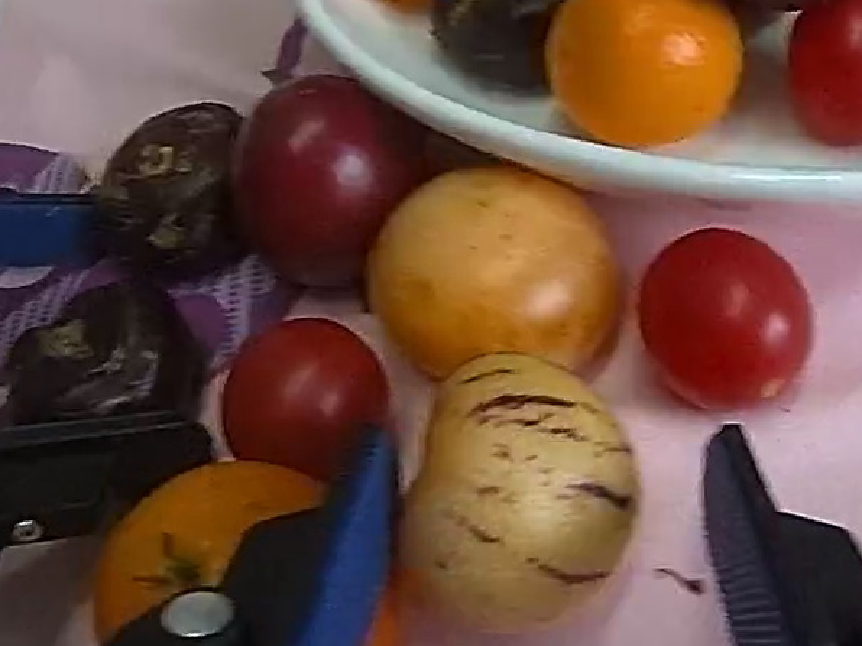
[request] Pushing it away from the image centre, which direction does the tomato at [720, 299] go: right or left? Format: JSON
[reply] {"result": "right"}
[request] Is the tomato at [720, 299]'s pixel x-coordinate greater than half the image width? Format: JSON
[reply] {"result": "yes"}
